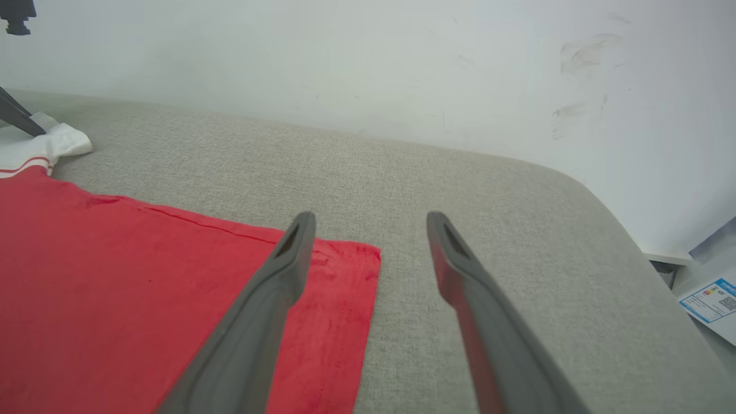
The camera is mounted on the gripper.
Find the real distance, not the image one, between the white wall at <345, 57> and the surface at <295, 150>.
9.6 inches
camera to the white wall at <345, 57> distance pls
18.4 inches
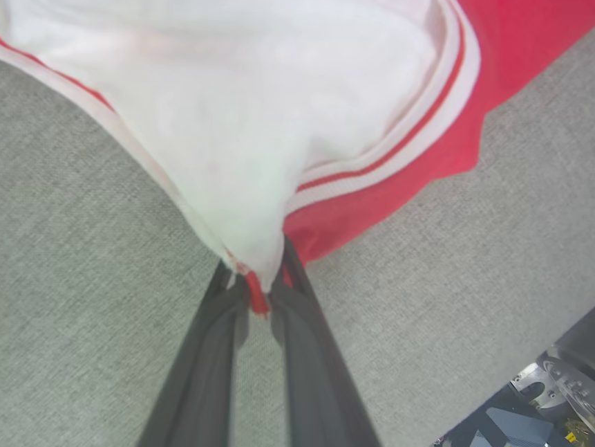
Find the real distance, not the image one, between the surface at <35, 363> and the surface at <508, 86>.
8.5 inches
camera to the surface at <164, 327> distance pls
5.2 inches
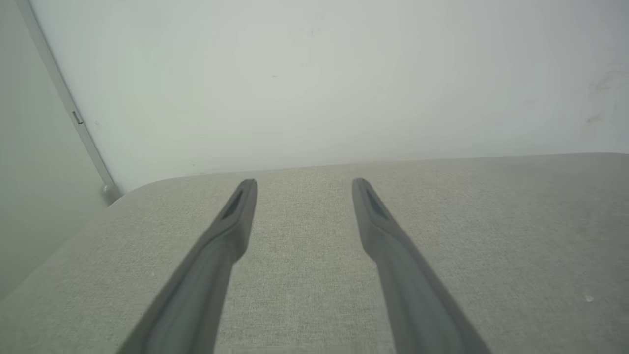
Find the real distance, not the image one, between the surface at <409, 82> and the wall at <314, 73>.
9.2 inches
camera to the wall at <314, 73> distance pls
23.1 inches
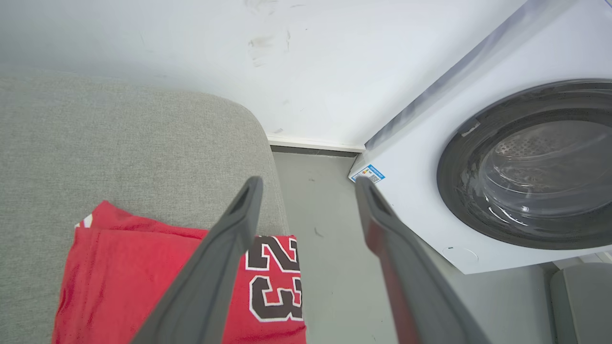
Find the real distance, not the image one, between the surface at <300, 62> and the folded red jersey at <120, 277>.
18.5 inches
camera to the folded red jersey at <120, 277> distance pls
6.8 inches
